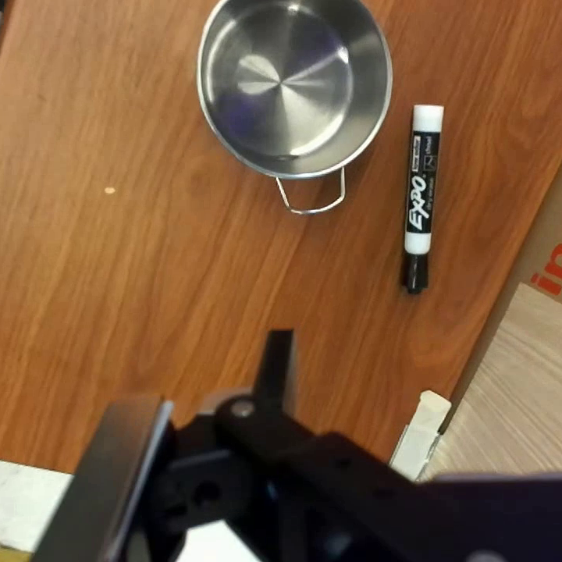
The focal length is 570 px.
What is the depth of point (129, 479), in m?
0.089
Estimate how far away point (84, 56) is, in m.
0.307
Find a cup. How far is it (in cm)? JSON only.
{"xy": [364, 94], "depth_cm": 32.2}
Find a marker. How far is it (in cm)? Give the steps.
Location: (421, 195)
Opposite edges: (411, 294), (429, 105)
Apparent span = sqrt((429 - 411)**2 + (294 - 105)**2) = 190 px
True span ~ 11.8 cm
Distance from the camera = focal length * true span / apparent span = 570 * 11.8 / 190 = 35.4 cm
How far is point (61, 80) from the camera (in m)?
0.308
